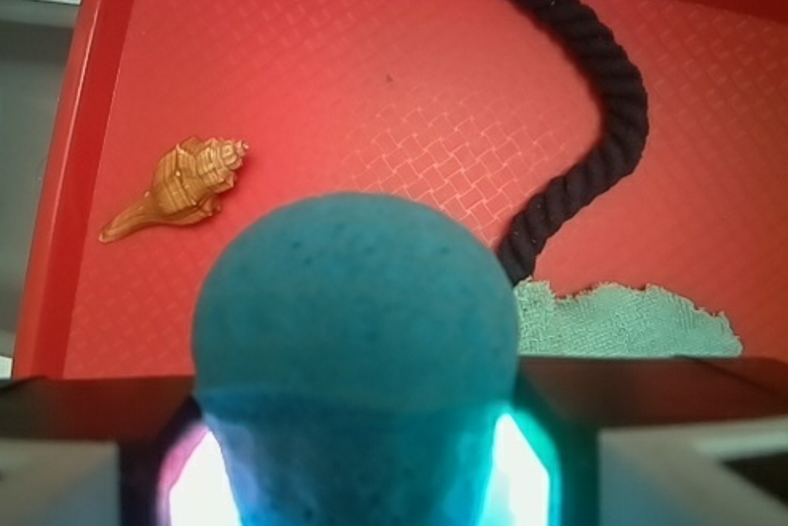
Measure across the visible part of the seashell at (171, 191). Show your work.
Actual size: about 2.9 cm
Endpoints: (152, 175), (205, 219)
Size in pixels = sqrt((205 - 152)^2 + (219 - 175)^2) = 69 px
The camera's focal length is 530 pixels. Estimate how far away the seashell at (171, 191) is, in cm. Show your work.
Distance from the camera = focal length * actual size / size in pixels = 530 * 2.9 / 69 = 22.3 cm
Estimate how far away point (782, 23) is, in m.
0.227
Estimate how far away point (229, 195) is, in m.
0.245
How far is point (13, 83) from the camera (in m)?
0.273
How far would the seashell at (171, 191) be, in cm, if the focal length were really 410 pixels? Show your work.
Distance from the camera = focal length * actual size / size in pixels = 410 * 2.9 / 69 = 17.2 cm
